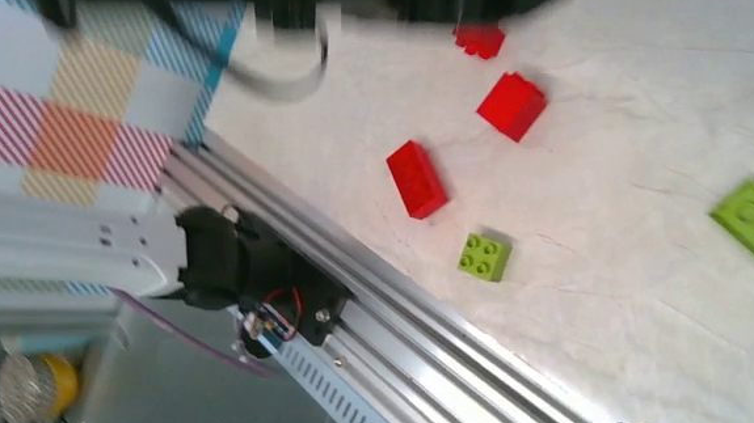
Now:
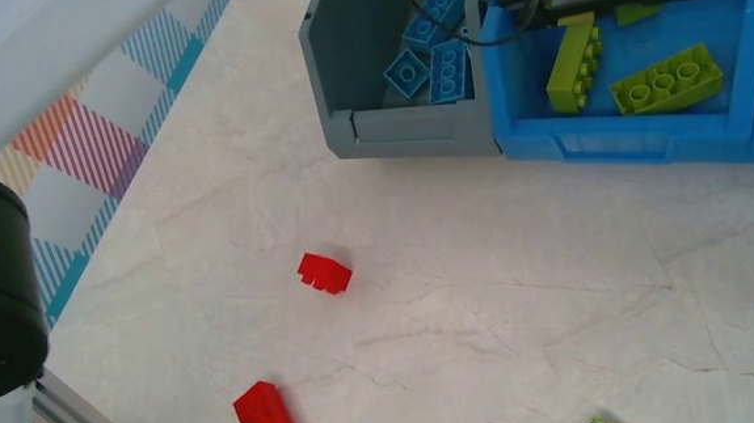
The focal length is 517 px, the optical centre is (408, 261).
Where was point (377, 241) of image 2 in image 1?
hidden
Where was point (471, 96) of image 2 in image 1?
out of view
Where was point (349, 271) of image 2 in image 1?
[502, 35]
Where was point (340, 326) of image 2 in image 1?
[489, 92]
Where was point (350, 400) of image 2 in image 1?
[495, 160]
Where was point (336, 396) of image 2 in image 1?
[481, 156]
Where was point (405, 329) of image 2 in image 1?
[557, 94]
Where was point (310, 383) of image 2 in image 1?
[456, 144]
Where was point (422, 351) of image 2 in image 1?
[572, 116]
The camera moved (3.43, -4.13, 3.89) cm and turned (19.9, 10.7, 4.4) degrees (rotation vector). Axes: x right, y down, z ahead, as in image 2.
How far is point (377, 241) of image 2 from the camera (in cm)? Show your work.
Same point in image 1: hidden, so can't triangulate
Depth by eye ~ 44.2 cm
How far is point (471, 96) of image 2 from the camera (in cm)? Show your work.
Same point in image 1: out of view, so can't triangulate
Depth by eye ~ 42.9 cm
